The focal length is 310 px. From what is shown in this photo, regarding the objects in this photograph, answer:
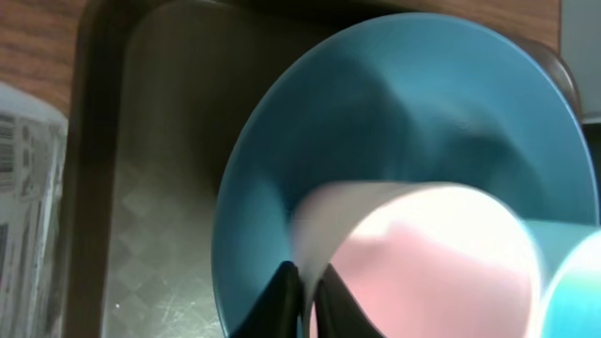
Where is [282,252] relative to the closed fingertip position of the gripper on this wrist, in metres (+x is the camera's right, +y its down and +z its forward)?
(-0.008, 0.003, 0.041)

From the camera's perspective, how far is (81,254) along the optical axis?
13.6cm

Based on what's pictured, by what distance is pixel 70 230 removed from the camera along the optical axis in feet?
0.43

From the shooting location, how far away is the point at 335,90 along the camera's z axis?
0.15m

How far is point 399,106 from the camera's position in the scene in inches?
6.94

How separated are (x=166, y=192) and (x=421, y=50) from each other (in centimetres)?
14.5

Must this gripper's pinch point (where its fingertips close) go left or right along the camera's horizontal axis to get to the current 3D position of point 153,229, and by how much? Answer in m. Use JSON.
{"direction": "left", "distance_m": 0.072}

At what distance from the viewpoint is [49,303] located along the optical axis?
0.418 ft

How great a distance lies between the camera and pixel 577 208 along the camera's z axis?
166 mm

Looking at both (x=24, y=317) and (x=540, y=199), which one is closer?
(x=24, y=317)

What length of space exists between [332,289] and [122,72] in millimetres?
139

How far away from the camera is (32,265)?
0.11m

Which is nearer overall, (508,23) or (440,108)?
(440,108)

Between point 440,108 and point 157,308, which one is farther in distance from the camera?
point 440,108

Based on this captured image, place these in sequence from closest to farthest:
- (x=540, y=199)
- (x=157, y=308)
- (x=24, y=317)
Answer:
(x=24, y=317), (x=157, y=308), (x=540, y=199)

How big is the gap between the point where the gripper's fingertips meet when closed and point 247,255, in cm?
3.2

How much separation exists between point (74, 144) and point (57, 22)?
0.06 meters

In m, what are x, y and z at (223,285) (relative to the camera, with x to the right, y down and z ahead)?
(-0.028, 0.041, 0.108)

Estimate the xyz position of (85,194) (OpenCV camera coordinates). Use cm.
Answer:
(-9.7, 1.1, 13.6)

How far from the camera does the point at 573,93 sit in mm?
206

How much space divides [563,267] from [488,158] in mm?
73

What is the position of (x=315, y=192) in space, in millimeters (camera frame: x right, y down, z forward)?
(7, 12, 163)

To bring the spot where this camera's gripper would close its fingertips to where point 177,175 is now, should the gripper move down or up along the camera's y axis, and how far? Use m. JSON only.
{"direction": "up", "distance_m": 0.031}

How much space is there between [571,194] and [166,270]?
22.1 centimetres

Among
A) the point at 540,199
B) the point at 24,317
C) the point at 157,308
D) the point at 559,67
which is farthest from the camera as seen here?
the point at 559,67

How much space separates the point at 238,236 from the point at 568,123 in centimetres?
17.9

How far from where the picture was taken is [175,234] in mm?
152
